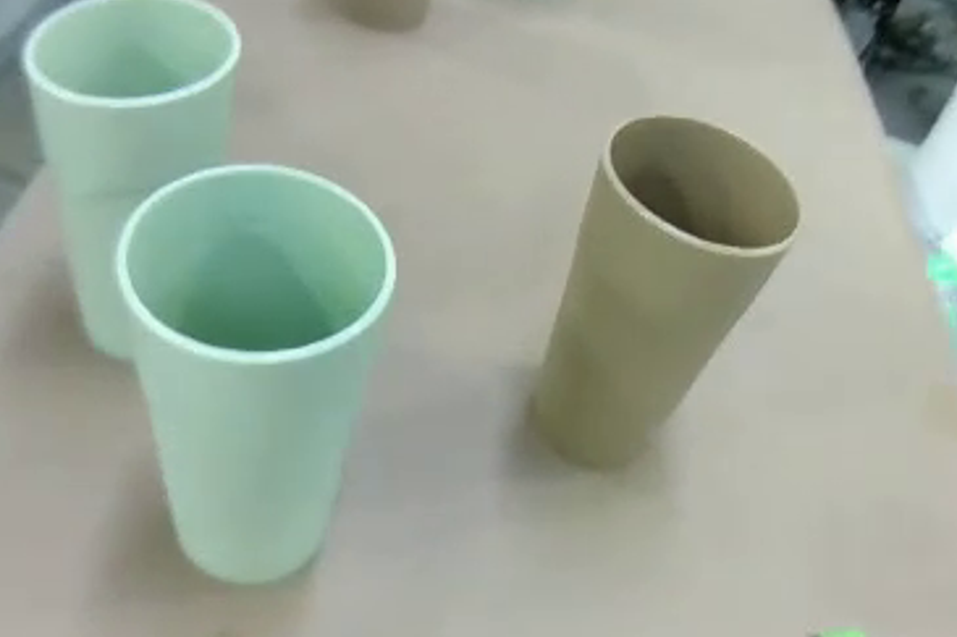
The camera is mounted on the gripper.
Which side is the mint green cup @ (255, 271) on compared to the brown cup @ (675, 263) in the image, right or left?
left

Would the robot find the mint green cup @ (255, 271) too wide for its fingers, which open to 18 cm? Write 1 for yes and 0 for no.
0

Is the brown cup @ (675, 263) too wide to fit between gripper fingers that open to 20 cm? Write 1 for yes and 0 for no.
0

